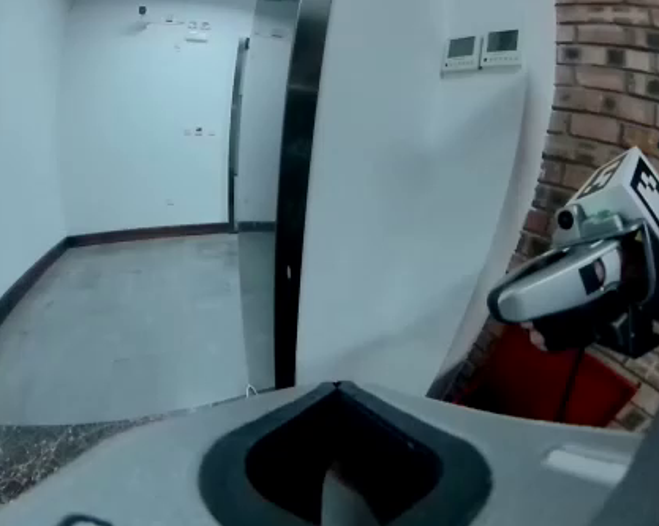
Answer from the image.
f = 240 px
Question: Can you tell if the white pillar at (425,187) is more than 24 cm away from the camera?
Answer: Yes.

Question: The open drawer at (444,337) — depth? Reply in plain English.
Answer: I can't see the open drawer here.

